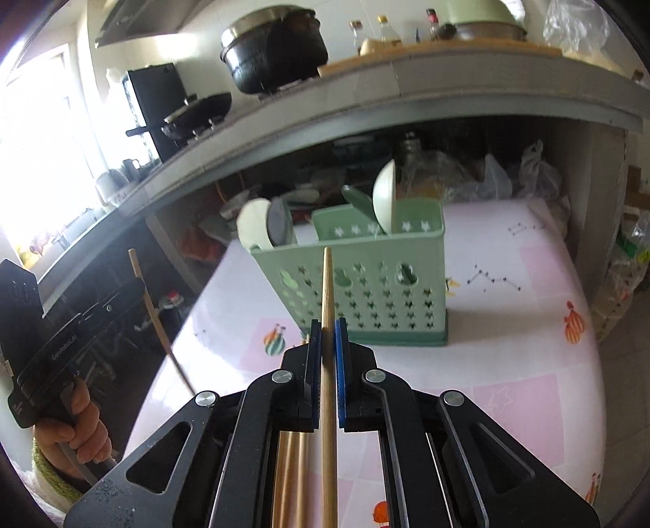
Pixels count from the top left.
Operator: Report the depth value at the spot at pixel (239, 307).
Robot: 16.6 in
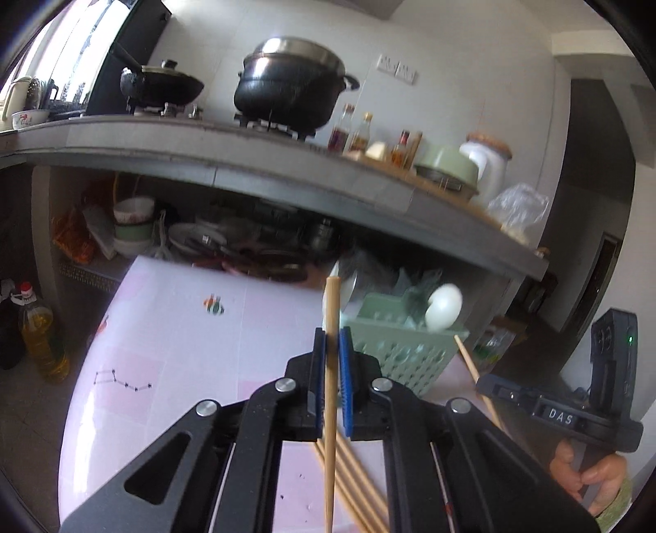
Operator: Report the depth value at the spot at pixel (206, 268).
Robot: 20.1 in
